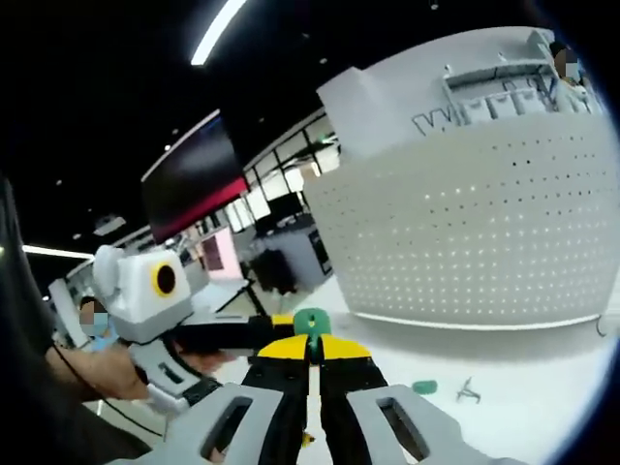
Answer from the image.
Operator: From the camera, how far is the surface at (335, 108) (millimeters)? Roughly is fine. Digits only.
Robot: 2483
Operator: Depth of the panel at (484, 242) from the viewer (millimeters)? Roughly is fine. Digits only.
Robot: 241
Operator: Is the surface at (316, 294) nearer the camera than the surface at (379, 94) is? Yes or no?
Robot: Yes
Operator: Checking: how far is the surface at (350, 265) from my camera right now (millimeters)? Roughly is fine. Digits only.
Robot: 468
Operator: Estimate the camera's range to the surface at (356, 141). Give it in millimeters. Roughly is fine. Digits only.
Robot: 2529
Operator: What is the distance between the camera and the surface at (417, 171) (millimeters)? Roughly is fine. Digits only.
Robot: 279
